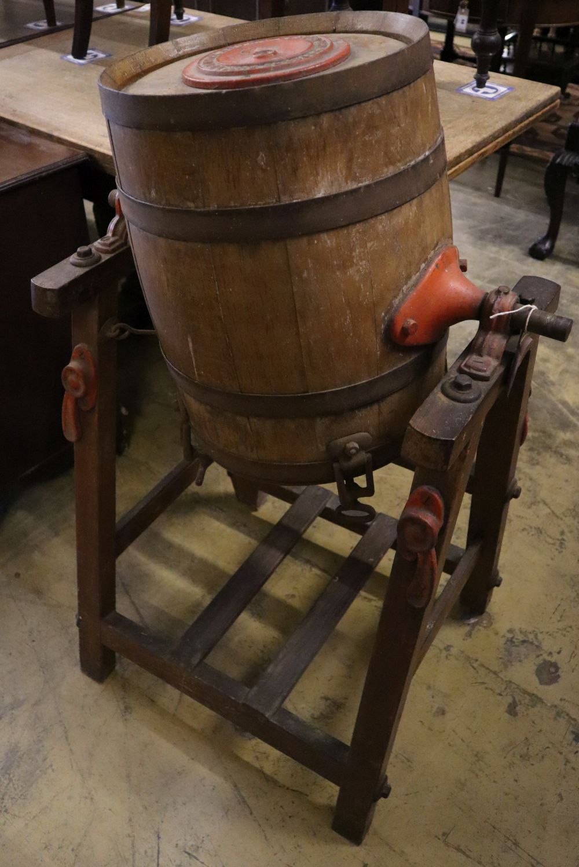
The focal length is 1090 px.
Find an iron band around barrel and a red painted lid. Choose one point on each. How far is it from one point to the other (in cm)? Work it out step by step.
Iron band around barrel: pixel (265, 95), depth ≈ 126.0 cm
Red painted lid: pixel (265, 61), depth ≈ 138.7 cm
Difference in the image plane ≈ 8.4 cm
Depth difference = 138.7 - 126.0 = 12.7 cm
Distance = sqrt(difference in the image plane^2 + depth difference^2) = sqrt(8.4^2 + 12.7^2) = 15.2 cm
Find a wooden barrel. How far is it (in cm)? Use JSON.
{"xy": [283, 227], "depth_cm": 133.5}
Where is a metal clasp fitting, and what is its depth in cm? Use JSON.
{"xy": [420, 541], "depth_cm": 141.0}
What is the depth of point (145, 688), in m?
2.021
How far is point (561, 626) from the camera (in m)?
2.129
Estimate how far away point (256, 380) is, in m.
1.464
